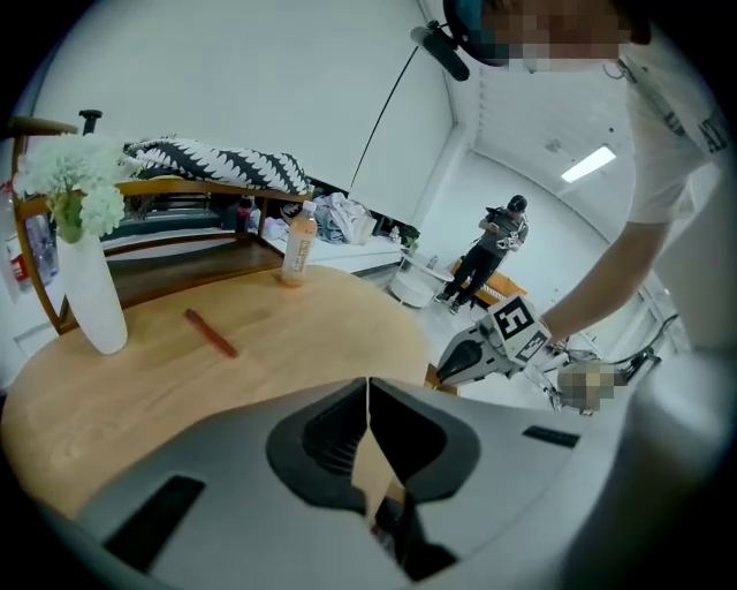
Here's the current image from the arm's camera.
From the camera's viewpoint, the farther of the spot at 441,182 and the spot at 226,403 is the spot at 441,182.
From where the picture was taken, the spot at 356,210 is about 1.2 m away.
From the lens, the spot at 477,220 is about 2.9 m away.
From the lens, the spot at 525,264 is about 2.8 m away.
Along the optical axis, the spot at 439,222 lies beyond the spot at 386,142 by 2.0 m.
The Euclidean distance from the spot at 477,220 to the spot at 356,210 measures 2.9 m.
